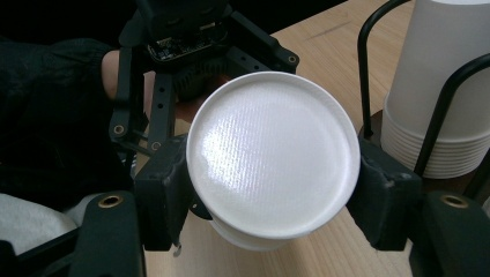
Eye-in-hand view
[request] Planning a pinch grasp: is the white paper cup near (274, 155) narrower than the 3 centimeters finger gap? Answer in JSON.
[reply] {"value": false}
